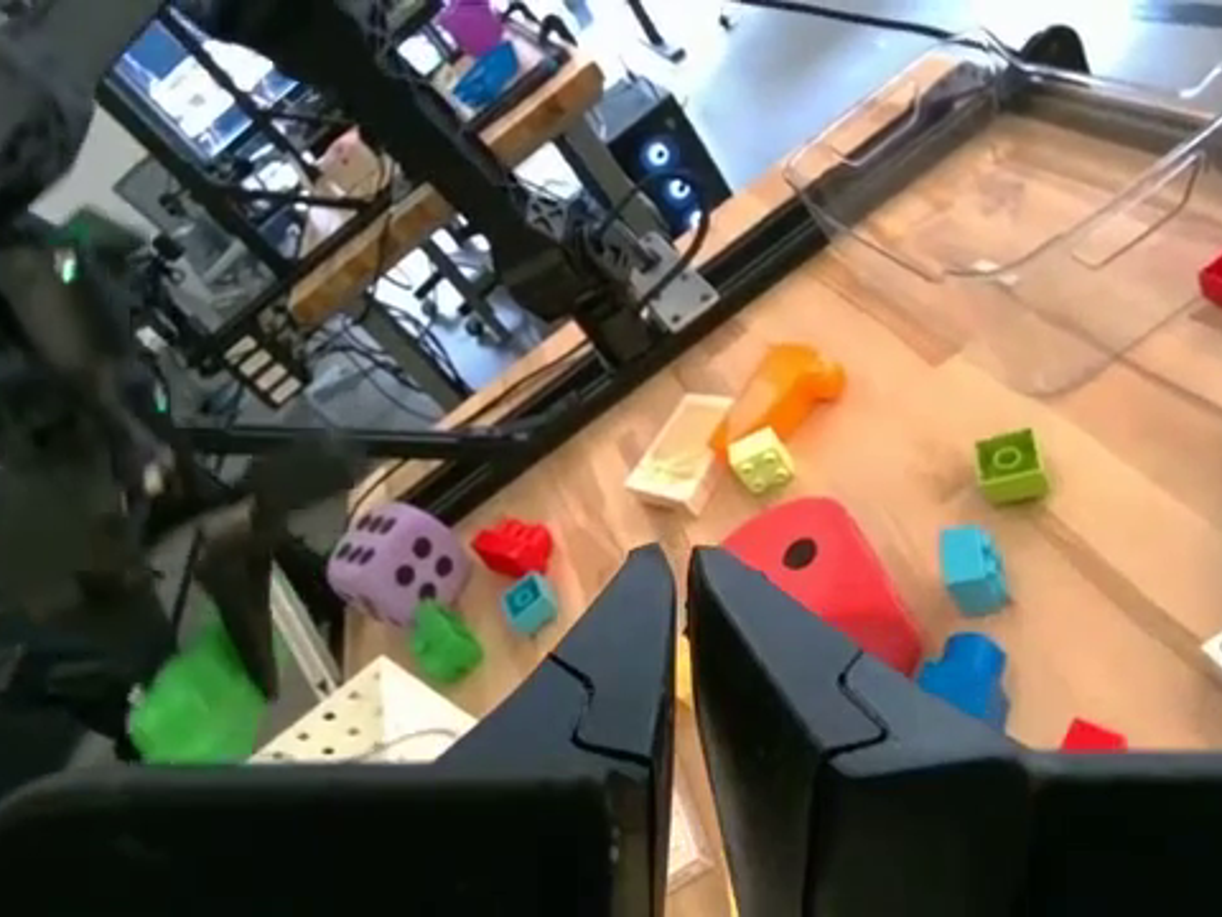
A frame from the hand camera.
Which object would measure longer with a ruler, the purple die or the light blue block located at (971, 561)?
purple die
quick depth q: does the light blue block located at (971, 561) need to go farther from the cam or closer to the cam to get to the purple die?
farther
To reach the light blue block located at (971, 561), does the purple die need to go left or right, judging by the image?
right
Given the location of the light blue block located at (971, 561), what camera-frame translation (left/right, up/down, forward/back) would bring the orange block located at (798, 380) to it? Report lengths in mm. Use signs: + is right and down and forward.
(+46, +102, -170)
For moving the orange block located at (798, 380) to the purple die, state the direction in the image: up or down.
down
